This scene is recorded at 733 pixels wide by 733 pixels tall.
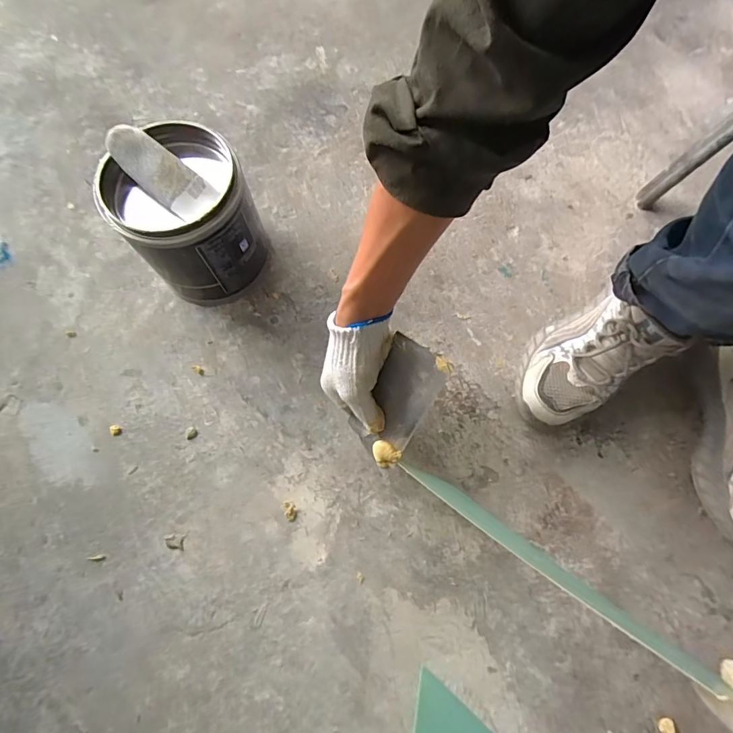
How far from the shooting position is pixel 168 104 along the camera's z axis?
68.0 cm

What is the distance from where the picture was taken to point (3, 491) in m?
0.514

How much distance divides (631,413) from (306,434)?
0.418 metres

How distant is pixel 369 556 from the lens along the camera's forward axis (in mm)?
496

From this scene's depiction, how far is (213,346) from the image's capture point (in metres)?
0.567

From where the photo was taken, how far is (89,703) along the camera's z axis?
453mm

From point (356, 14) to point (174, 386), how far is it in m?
0.704

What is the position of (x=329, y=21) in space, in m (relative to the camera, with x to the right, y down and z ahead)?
(-0.063, -0.590, 0.730)

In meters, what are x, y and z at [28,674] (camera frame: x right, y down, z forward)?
(-0.364, 0.331, 0.460)

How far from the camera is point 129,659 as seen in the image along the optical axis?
0.465 meters

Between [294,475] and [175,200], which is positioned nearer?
[175,200]

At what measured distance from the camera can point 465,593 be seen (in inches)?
19.15

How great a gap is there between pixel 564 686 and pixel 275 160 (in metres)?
0.778

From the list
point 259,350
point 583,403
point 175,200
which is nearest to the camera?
point 175,200

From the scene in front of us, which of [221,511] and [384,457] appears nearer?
[384,457]

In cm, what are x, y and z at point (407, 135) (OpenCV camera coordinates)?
(2.9, -16.4, 30.4)

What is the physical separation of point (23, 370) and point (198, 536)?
0.323 metres

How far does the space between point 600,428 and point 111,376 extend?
24.86 inches

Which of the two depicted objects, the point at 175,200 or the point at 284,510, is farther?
the point at 284,510

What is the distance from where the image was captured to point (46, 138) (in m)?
0.662

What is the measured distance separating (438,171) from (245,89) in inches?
21.66

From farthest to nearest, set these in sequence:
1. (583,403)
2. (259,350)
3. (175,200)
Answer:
(259,350), (583,403), (175,200)

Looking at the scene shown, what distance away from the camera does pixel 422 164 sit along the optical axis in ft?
1.019
